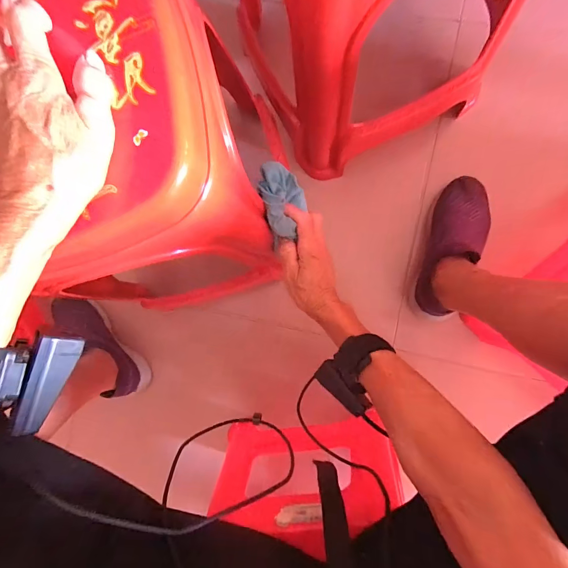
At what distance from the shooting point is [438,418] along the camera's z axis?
28.8 centimetres

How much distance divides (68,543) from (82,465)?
68 mm

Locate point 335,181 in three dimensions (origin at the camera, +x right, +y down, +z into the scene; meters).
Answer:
(0.105, -0.209, 0.710)

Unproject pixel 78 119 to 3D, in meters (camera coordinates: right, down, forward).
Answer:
(-0.128, -0.102, 0.218)

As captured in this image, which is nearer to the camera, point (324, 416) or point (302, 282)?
point (302, 282)

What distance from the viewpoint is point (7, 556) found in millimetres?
292

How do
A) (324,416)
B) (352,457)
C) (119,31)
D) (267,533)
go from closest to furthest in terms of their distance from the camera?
1. (119,31)
2. (267,533)
3. (352,457)
4. (324,416)

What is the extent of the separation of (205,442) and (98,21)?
0.59 m

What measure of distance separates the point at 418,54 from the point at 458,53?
0.245ft

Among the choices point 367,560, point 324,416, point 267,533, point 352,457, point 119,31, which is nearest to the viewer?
point 119,31

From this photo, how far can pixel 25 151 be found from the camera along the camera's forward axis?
8.15 inches

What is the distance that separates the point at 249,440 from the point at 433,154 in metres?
0.60

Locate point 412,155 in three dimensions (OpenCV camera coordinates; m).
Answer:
(0.237, -0.237, 0.645)

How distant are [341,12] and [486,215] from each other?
38.8 cm

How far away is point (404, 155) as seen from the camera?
2.143 feet

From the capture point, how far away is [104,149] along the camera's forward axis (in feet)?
0.77

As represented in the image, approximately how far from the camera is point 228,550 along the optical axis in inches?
14.47

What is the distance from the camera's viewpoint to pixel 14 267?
208mm

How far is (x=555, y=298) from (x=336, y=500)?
0.29 m

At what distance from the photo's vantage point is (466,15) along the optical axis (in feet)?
2.01

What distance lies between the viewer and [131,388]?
25.71 inches

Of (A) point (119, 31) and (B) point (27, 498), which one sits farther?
(B) point (27, 498)

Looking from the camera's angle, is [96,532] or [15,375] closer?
[15,375]
